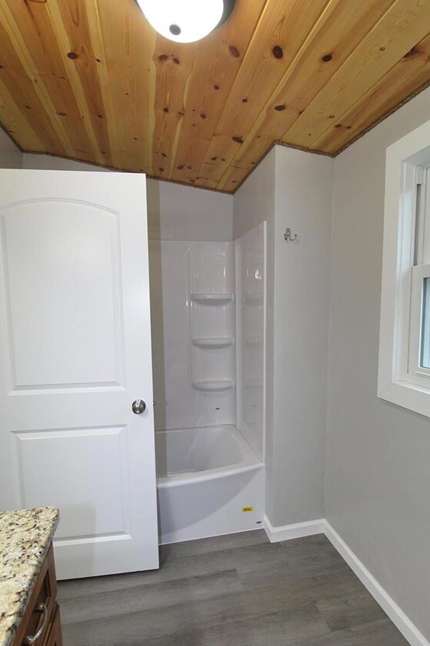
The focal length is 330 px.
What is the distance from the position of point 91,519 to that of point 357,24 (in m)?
2.32

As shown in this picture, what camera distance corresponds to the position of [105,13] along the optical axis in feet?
3.73

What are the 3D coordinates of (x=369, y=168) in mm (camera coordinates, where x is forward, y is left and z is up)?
(1624, -750, 745)

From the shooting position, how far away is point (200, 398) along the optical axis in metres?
2.74

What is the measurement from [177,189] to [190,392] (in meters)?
1.66

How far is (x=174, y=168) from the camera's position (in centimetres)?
241

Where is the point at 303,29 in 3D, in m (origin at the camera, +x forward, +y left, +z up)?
(1.12, -0.29, 0.95)

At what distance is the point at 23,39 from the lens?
1281 mm

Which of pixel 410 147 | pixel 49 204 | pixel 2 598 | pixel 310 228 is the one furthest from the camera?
pixel 310 228

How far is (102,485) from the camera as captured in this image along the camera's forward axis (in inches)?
66.3

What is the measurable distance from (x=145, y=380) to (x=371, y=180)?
58.1 inches

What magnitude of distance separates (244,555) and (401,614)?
31.5 inches

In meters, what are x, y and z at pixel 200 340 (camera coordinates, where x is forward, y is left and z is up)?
(2.69, 0.12, -0.15)

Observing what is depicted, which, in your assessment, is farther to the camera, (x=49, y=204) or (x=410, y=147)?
(x=49, y=204)

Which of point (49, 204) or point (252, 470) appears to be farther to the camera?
point (252, 470)

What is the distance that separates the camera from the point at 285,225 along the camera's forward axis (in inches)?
73.2

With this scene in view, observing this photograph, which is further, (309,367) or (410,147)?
(309,367)

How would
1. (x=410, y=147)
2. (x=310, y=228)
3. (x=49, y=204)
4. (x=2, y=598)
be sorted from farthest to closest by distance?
(x=310, y=228) > (x=49, y=204) > (x=410, y=147) > (x=2, y=598)

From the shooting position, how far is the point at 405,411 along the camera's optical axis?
138cm

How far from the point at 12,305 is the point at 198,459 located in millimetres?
1809

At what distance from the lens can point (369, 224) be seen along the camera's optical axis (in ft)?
5.32

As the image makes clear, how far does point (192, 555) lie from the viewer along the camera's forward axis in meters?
1.83

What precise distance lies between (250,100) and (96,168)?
144 centimetres
